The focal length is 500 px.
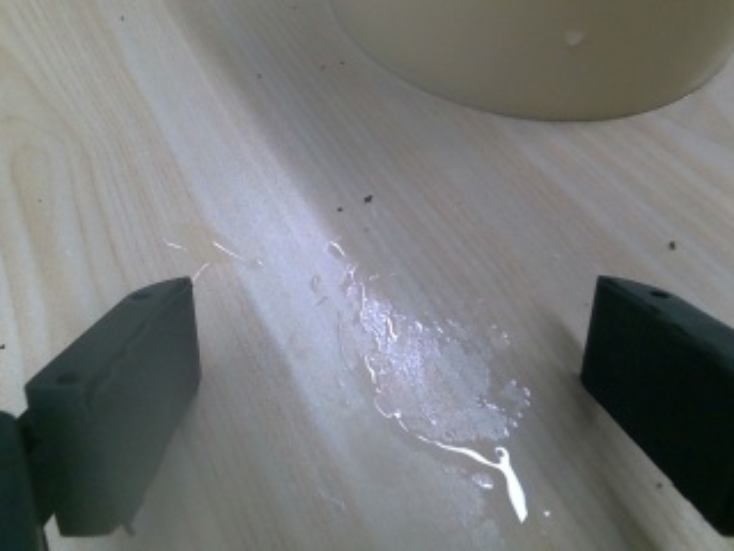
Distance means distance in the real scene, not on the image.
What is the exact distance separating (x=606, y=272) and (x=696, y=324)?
0.154 ft

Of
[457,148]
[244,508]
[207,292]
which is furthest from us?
[457,148]

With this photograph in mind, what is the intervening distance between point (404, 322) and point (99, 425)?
0.065 metres

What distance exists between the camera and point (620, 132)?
138 mm

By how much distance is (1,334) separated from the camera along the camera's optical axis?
0.105 meters

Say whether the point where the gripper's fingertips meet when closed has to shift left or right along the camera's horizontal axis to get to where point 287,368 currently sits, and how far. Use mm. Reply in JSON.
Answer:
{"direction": "left", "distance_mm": 21}

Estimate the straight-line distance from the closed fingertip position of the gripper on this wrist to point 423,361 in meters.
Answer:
0.016

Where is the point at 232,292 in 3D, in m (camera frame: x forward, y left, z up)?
(0.111, 0.030, -0.004)

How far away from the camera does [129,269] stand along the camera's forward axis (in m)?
0.113

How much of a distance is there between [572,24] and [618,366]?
7.8 cm

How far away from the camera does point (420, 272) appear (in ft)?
0.378

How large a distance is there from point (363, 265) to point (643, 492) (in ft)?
0.232

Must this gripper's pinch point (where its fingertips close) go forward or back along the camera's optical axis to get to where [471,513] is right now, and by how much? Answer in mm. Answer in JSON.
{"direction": "back", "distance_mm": 21}

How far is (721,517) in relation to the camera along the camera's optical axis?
0.212ft

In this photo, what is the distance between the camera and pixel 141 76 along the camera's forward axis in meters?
0.145

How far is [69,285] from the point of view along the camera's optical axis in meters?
0.111

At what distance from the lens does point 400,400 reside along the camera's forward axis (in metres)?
0.101

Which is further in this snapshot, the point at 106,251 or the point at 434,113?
the point at 434,113

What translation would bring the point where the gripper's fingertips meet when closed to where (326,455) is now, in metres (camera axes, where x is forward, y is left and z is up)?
(-0.017, 0.012, -0.028)

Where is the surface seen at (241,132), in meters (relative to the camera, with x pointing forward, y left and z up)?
(0.135, 0.034, 0.039)

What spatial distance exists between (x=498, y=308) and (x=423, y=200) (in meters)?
0.033

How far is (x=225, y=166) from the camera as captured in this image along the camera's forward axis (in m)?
0.129

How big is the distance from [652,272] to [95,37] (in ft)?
0.567

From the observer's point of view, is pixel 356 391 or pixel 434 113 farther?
pixel 434 113

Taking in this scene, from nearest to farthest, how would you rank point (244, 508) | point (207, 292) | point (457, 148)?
point (244, 508) < point (207, 292) < point (457, 148)

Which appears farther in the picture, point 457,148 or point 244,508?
point 457,148

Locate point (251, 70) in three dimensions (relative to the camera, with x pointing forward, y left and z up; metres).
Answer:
(0.147, 0.035, 0.061)
